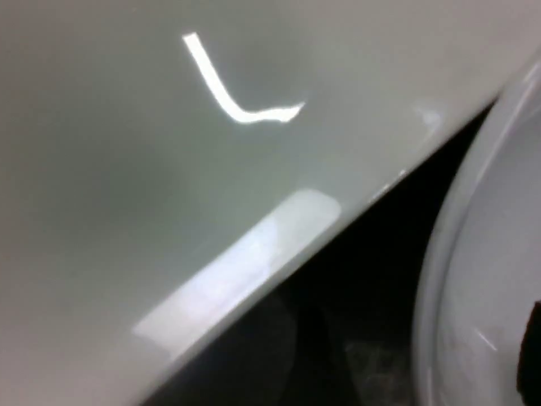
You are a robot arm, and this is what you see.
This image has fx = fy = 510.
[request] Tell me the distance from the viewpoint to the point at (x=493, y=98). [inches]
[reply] Approximately 5.3in
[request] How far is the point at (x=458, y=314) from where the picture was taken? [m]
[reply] Approximately 0.157m
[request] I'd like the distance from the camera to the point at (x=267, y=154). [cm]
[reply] Approximately 11.6cm
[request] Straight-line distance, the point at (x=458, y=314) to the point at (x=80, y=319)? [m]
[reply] Approximately 0.109m
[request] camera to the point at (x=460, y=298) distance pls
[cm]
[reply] Approximately 15.5cm
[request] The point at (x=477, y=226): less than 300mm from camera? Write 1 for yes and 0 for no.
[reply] 1
